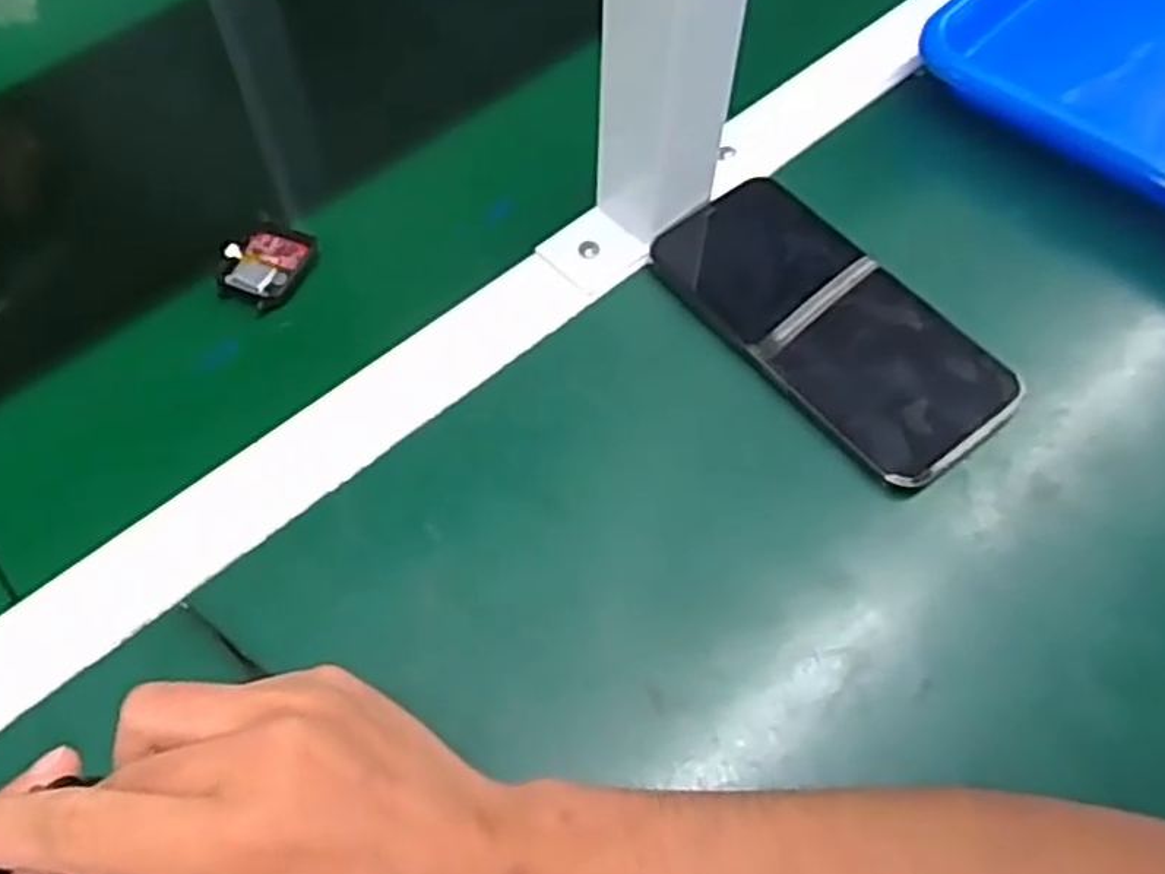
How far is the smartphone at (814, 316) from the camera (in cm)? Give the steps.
Edge pixels: (694, 210), (972, 448)
Physical span parallel to the image plane ≈ 16.2 cm
Span in pixels = √((972 − 694)² + (448 − 210)²) = 366 px
Focal length ≈ 970 px
Depth = focal length × physical span ÷ span in pixels = 970 × 16.2 ÷ 366 = 42.9 cm
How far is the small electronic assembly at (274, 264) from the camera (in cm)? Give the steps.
Edge pixels: (221, 263), (316, 262)
Physical span parallel to the image plane ≈ 4.6 cm
Span in pixels = √((316 − 221)² + (263 − 262)²) = 95 px
Depth = focal length × physical span ÷ span in pixels = 970 × 4.6 ÷ 95 = 47.0 cm
